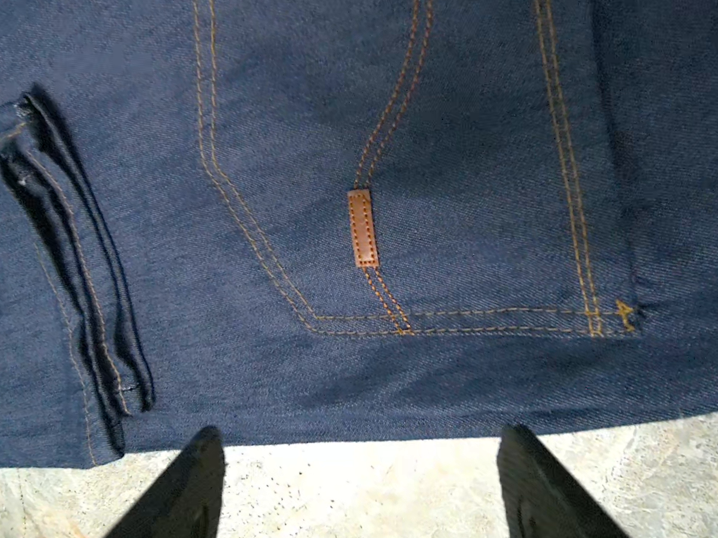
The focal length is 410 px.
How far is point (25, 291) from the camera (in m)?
0.232
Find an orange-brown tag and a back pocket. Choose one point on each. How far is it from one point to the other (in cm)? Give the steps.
Orange-brown tag: pixel (358, 196), depth ≈ 15.8 cm
Back pocket: pixel (402, 138), depth ≈ 15.0 cm
Difference in the image plane ≈ 2.5 cm
Depth difference = 15.8 - 15.0 = 0.8 cm
Straight-line distance = sqrt(difference in the image plane^2 + depth difference^2) = sqrt(2.5^2 + 0.8^2) = 2.6 cm
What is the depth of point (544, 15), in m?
0.132
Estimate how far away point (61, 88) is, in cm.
19.8
